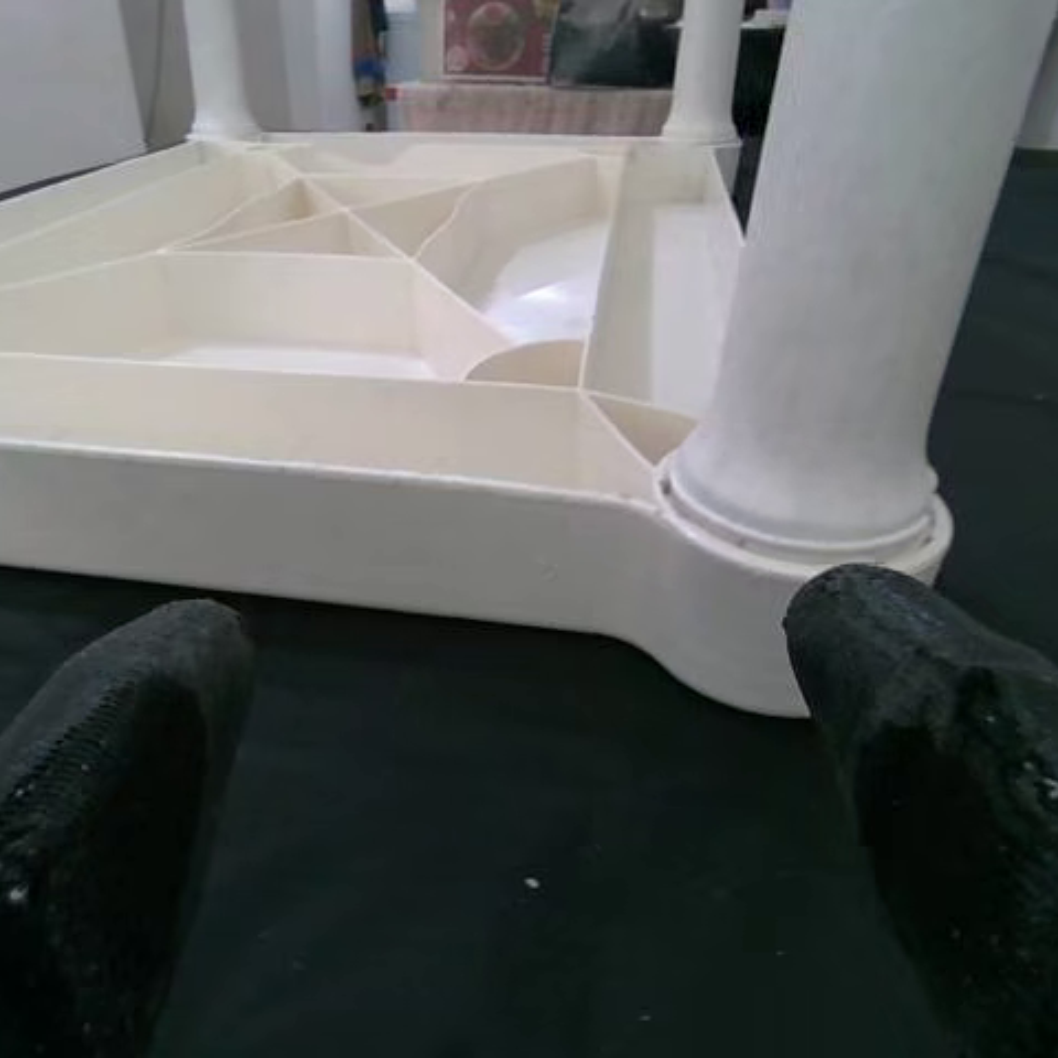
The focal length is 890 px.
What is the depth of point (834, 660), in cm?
9.1
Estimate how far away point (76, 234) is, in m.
0.374
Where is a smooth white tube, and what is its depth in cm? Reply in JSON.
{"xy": [900, 98], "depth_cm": 13.0}
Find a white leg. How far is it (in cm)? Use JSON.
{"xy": [214, 42], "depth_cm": 55.0}
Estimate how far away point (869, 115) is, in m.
0.132
